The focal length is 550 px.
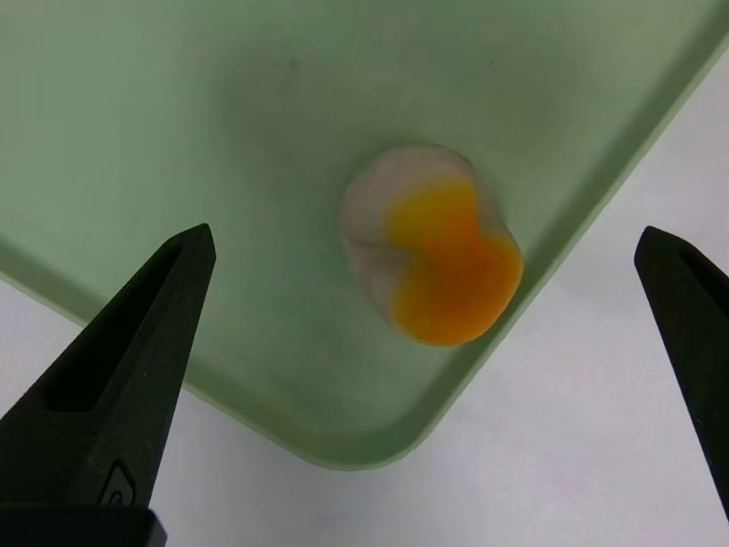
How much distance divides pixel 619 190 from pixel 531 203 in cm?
3.1

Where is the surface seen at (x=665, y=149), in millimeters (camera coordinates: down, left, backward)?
(-42, -103, -185)

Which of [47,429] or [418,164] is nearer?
[47,429]

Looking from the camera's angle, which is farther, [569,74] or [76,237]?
[76,237]

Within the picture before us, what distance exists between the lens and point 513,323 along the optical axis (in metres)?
0.198

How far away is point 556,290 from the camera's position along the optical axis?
19.9cm

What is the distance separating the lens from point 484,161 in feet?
0.613

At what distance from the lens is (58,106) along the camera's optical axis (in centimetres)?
18.9

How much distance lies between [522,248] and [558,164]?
0.031m

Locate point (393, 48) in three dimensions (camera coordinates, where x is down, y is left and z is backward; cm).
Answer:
(-7.3, -1.0, -17.9)

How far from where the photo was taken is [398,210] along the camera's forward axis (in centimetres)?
15.0

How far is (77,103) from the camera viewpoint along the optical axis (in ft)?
0.617

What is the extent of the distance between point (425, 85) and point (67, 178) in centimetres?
12.8

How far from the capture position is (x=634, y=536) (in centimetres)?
22.4

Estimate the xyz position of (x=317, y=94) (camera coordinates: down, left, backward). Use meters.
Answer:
(-0.060, 0.016, -0.184)

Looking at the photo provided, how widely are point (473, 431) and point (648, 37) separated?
0.152m

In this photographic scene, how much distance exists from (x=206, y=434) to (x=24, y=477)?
6.44 inches

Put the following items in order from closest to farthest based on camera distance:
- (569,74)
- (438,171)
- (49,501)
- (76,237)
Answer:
1. (49,501)
2. (438,171)
3. (569,74)
4. (76,237)

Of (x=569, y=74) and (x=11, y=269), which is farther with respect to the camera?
(x=11, y=269)

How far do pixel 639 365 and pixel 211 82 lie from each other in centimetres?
18.4

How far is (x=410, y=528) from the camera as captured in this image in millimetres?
228

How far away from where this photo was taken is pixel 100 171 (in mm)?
194

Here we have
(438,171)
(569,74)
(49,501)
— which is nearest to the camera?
(49,501)
